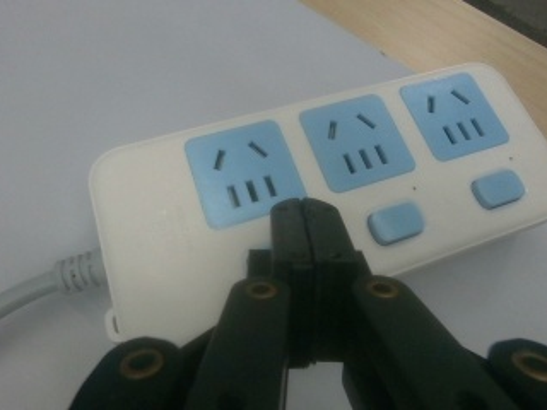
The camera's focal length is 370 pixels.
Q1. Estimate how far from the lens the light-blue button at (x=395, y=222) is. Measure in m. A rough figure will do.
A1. around 0.12 meters

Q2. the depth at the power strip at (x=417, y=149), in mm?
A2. around 136 millimeters

